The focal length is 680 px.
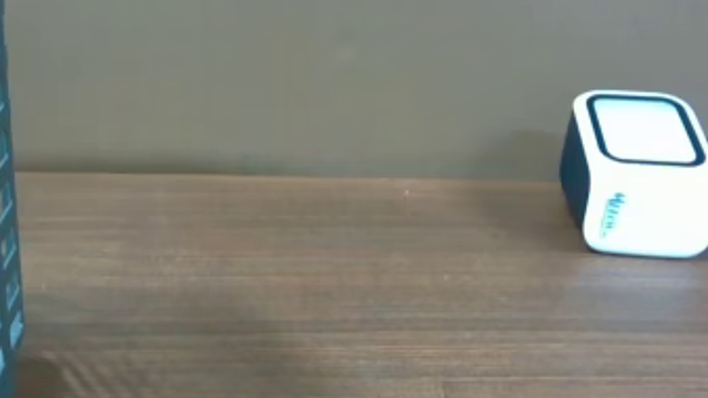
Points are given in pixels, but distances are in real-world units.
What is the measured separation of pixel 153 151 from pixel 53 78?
0.111m

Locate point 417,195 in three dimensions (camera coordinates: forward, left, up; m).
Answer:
(0.606, -0.053, 0.002)

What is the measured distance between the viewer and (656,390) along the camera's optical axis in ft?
1.287

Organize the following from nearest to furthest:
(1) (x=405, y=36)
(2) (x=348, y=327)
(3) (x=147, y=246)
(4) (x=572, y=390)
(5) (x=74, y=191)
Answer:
(4) (x=572, y=390)
(2) (x=348, y=327)
(3) (x=147, y=246)
(5) (x=74, y=191)
(1) (x=405, y=36)

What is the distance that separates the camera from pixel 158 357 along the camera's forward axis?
0.377m

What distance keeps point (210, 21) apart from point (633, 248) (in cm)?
37.8

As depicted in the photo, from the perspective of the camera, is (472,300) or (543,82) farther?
(543,82)

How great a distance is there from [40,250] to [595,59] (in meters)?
0.484

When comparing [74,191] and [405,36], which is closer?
[74,191]

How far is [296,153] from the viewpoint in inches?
25.14

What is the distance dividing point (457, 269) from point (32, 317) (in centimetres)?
29.1

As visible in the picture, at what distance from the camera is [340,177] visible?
651 mm

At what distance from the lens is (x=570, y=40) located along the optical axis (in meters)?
0.619

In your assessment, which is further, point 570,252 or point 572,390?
point 570,252

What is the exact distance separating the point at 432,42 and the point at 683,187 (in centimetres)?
22.6

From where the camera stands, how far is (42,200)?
55.0 centimetres

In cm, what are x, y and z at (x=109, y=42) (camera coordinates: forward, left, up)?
(58.0, 21.3, 13.7)

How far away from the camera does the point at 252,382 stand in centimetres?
36.6

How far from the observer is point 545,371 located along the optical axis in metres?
0.399

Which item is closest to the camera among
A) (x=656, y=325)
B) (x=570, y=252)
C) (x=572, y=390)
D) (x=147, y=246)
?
(x=572, y=390)

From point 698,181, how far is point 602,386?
0.196 metres

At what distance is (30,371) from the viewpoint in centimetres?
35.4

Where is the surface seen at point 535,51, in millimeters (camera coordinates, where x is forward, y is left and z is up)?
(619, -150, 123)
